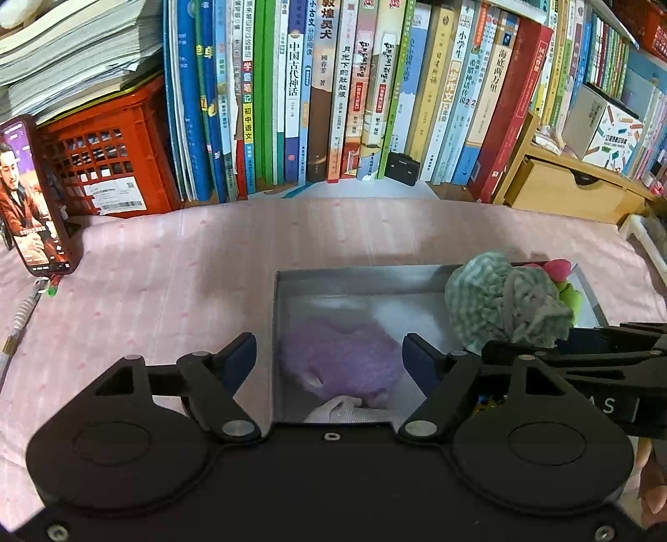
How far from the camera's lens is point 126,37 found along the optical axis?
13.9cm

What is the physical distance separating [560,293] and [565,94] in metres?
0.279

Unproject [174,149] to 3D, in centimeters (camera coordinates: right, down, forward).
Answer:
(-14.6, -10.5, 25.0)

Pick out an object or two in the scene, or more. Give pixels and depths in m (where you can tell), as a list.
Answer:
- shallow grey tray [358, 277]: 0.225 m
- propped phone [33, 200]
- red crate [104, 163]: 0.222 m
- fluffy purple scrunchie [342, 358]

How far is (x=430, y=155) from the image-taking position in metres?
0.335

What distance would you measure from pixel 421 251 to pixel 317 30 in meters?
0.220

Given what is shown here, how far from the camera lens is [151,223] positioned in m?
0.261

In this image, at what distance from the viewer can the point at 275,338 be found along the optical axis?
0.182m

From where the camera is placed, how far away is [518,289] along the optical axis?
0.546ft

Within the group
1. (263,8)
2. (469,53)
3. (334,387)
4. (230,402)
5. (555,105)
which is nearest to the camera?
(230,402)

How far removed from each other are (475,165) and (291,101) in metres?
0.231

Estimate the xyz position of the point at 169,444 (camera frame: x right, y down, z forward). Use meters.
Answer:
(-0.033, 0.037, 0.049)

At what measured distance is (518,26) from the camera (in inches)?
7.89

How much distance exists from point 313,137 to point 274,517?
1.012 feet

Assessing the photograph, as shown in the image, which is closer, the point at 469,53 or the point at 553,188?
the point at 469,53

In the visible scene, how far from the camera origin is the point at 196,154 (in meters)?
0.262

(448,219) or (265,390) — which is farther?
(448,219)

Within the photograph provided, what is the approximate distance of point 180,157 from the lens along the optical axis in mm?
260
